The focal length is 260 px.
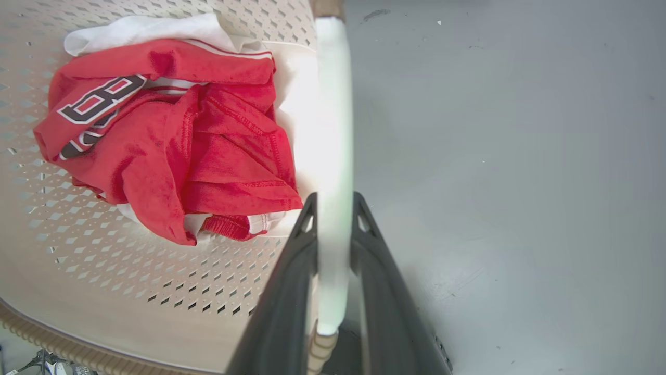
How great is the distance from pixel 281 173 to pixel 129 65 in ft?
0.51

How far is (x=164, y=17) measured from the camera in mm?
215

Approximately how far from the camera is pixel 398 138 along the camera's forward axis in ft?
1.43

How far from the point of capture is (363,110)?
17.27 inches

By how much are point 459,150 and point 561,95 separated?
162 mm

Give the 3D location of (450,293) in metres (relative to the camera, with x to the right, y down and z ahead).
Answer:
(0.213, 0.194, 0.456)

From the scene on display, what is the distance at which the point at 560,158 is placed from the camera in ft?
1.27

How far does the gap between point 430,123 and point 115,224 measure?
438 mm

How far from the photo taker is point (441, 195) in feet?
1.42

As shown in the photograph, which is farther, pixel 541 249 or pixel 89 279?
pixel 541 249

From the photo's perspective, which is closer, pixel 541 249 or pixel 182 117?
pixel 182 117

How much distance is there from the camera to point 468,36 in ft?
1.27

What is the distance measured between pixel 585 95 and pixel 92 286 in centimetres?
63.2

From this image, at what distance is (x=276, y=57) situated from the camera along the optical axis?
250mm

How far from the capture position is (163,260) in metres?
0.24

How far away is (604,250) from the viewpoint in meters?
0.39

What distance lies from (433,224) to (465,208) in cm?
5.8

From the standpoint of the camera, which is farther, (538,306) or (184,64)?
(538,306)

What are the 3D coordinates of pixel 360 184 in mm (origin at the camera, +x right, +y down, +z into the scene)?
(52, 0, 459)

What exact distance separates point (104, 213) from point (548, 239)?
0.61 metres

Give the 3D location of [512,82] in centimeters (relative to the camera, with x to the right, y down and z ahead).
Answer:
(27.4, -15.5, 38.4)
